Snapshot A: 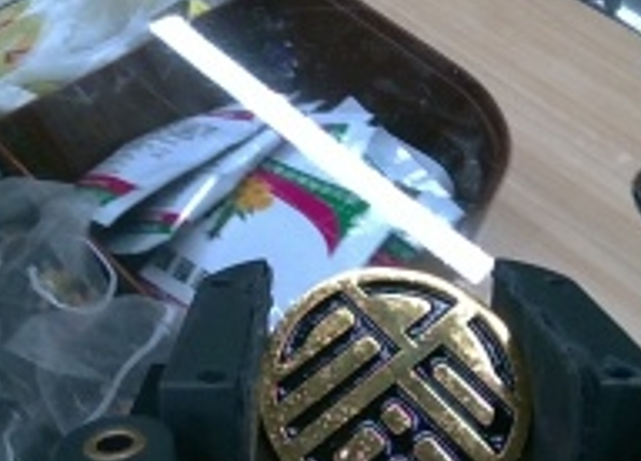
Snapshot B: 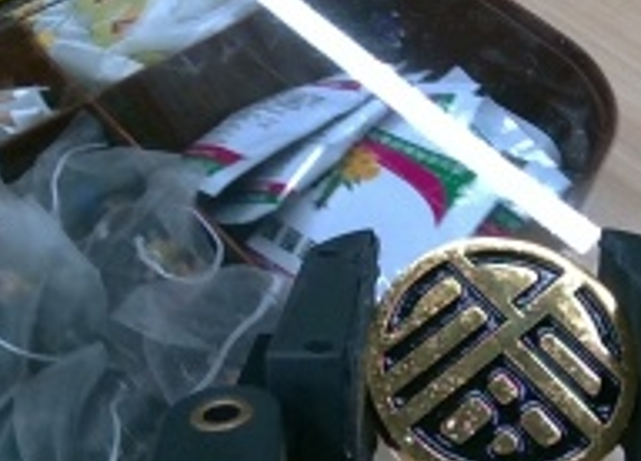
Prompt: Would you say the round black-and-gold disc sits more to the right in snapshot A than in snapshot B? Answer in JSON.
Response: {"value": "no"}

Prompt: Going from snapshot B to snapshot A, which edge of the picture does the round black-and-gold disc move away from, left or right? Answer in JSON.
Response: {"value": "right"}

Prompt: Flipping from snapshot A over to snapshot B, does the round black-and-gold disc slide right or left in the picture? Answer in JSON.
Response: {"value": "right"}

